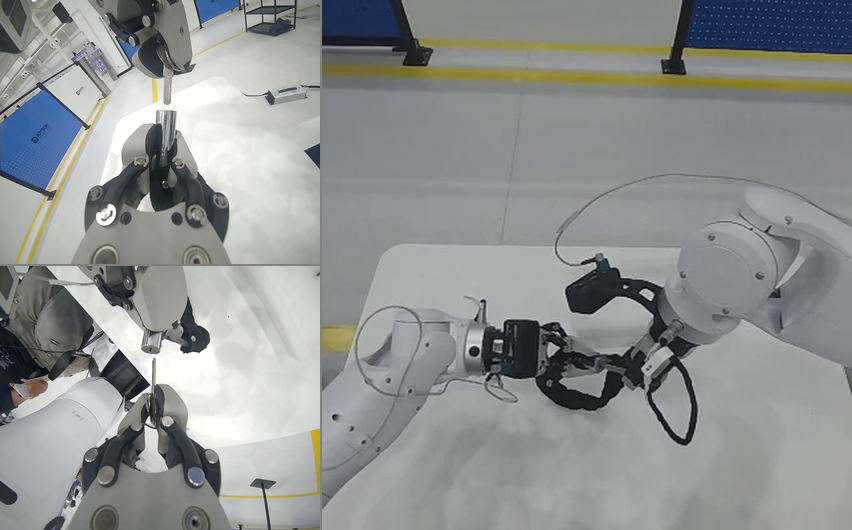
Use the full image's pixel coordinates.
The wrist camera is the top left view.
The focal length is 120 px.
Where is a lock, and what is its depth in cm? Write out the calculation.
Location: (166, 119)
Opposite edges: (164, 150), (166, 110)
Apparent size = √((166 − 164)² + (150 − 110)²) = 40 px
Actual size ≈ 3.9 cm
Distance from the camera = focal length × actual size ÷ apparent size = 120 × 3.9 ÷ 40 = 11.7 cm
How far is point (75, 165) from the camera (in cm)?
189.8
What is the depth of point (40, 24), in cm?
352.7
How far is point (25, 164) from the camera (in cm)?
147.5
